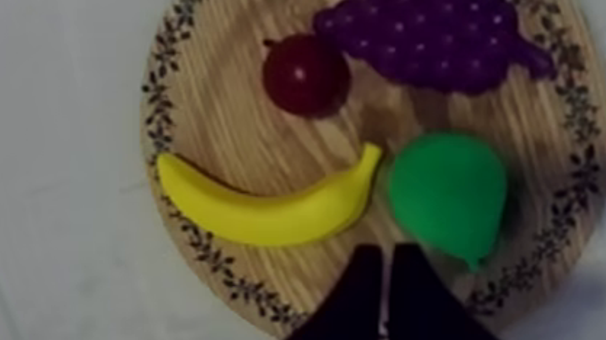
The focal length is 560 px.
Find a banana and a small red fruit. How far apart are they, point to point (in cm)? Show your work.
Banana: at (292, 220), depth ≈ 36.1 cm
Small red fruit: at (305, 67), depth ≈ 33.3 cm
Offset across the image ≈ 9.5 cm
Depth offset = 36.1 − 33.3 = 2.8 cm
Straight-line distance = √(offset across the image² + depth offset²) = √(9.5² + 2.8²) = 9.9 cm
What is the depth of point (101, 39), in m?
0.407
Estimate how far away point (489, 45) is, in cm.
30.1
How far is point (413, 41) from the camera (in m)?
0.312
